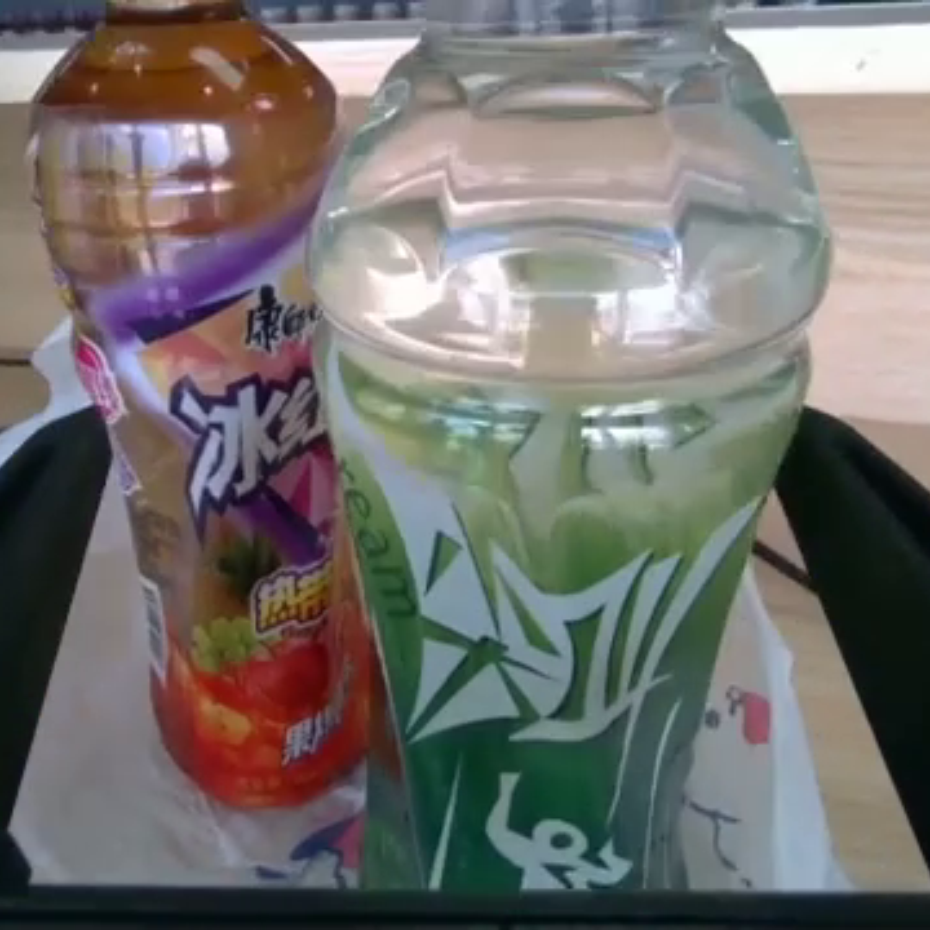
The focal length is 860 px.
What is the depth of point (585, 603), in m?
0.11
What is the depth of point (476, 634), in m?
0.11
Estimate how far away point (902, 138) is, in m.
0.33
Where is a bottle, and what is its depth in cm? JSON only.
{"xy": [572, 246], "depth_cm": 8.9}
